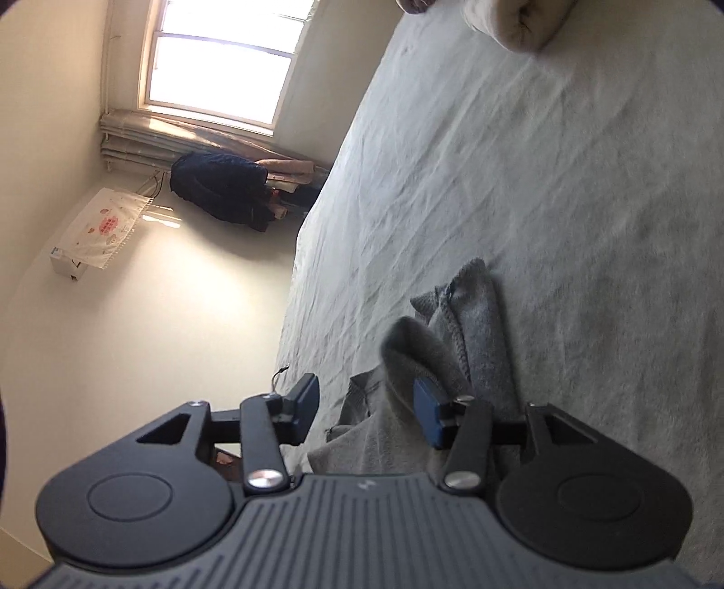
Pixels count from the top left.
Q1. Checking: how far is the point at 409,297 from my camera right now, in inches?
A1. Roughly 13.2 in from the viewpoint.

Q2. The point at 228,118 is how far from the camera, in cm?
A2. Approximately 235.9 cm.

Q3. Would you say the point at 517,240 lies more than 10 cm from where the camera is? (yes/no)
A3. yes

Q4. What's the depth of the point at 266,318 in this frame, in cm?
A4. It's about 228.8 cm away.

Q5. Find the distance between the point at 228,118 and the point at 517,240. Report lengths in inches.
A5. It comes to 114.3 in.

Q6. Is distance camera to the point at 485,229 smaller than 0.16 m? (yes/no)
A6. no

